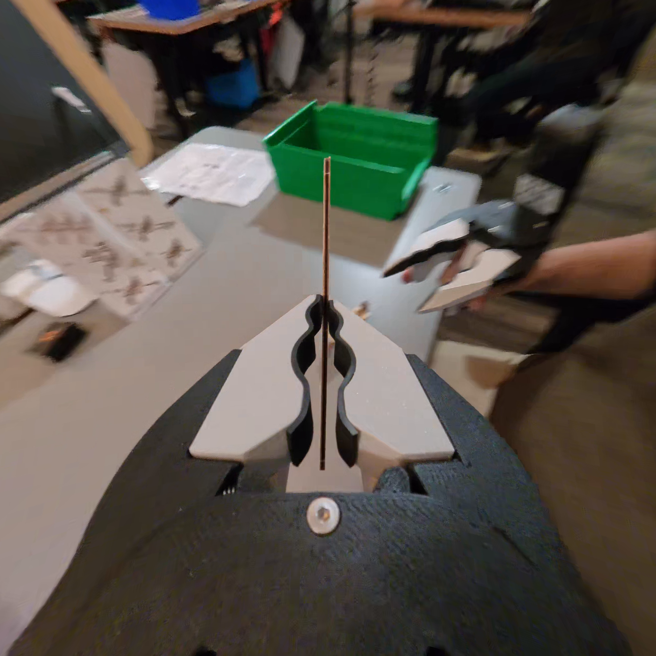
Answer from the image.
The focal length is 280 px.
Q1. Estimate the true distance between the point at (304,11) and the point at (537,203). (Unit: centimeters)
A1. About 362 centimeters.

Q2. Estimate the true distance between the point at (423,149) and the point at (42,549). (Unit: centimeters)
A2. About 83 centimeters.

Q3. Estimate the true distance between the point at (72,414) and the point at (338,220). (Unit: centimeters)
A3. About 51 centimeters.

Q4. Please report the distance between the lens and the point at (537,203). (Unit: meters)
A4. About 0.26 meters.

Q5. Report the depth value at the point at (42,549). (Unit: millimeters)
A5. About 267 millimeters.

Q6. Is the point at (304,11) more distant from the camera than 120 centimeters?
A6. Yes.

